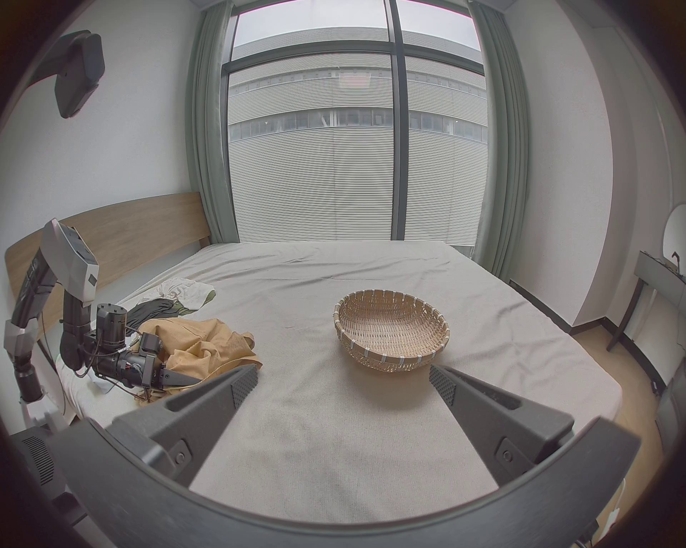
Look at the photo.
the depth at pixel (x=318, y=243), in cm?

approximately 131 centimetres

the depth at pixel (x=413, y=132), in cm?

approximately 108 centimetres

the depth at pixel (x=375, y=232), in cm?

approximately 148 centimetres

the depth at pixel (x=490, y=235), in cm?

approximately 121 centimetres

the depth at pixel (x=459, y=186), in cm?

approximately 119 centimetres

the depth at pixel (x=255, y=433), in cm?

approximately 24 centimetres

